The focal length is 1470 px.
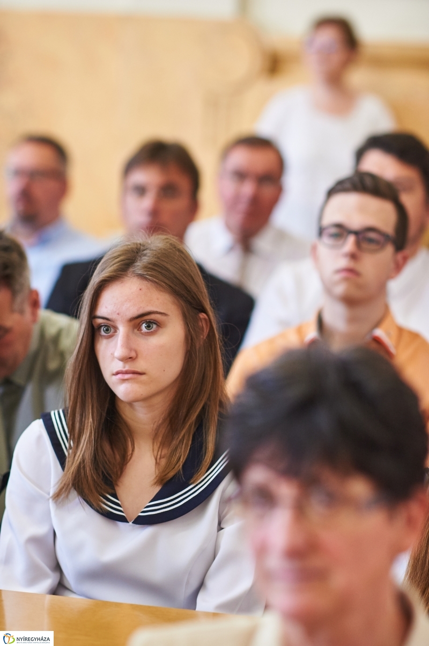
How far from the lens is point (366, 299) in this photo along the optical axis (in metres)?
3.92

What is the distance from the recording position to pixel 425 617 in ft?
4.73

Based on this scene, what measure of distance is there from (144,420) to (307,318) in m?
2.26

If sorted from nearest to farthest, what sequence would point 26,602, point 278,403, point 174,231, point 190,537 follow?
point 278,403 → point 26,602 → point 190,537 → point 174,231

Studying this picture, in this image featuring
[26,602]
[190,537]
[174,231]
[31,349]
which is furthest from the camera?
[174,231]

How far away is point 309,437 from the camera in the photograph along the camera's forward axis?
1257mm

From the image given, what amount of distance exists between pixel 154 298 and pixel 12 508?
1.57ft

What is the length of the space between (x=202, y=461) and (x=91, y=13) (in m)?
7.98

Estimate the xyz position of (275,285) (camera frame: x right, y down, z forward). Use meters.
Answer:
(0.21, -0.13, 5.11)

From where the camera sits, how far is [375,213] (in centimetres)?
402

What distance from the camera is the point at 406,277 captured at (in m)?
5.55

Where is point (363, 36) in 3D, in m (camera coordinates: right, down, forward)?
(0.98, -1.88, 9.71)

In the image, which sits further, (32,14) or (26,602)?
(32,14)

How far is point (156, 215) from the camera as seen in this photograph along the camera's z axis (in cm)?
561

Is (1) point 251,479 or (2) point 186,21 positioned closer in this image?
(1) point 251,479

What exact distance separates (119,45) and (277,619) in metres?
9.04

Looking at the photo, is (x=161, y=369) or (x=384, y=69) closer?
(x=161, y=369)

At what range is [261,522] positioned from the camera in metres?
1.29

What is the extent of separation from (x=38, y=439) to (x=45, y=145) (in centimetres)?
430

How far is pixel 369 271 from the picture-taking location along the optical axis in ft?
12.9

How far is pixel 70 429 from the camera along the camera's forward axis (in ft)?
8.93

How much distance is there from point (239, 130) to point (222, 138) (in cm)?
15

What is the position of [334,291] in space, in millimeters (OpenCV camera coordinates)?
(322, -85, 3937)
